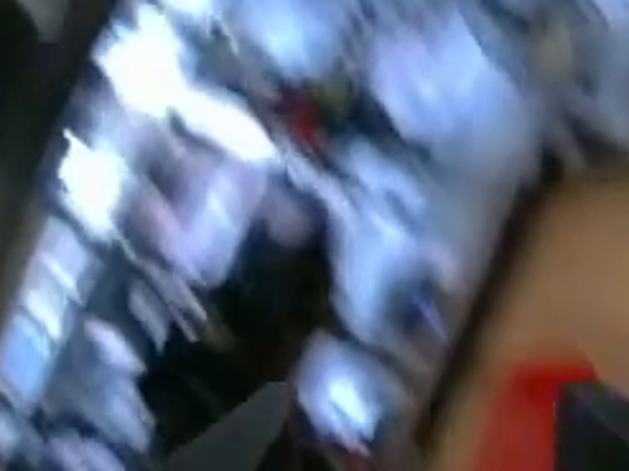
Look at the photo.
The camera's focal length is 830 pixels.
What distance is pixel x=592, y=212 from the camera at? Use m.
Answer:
It's 0.626 meters away.
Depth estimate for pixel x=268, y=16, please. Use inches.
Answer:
96.0 inches or so.
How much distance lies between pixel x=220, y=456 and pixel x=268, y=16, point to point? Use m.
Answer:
Straight line: 2.448 meters.
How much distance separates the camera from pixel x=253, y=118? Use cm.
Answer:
235.0 centimeters.
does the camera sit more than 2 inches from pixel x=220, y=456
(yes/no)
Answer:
yes
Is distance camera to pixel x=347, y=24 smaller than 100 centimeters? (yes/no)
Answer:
no
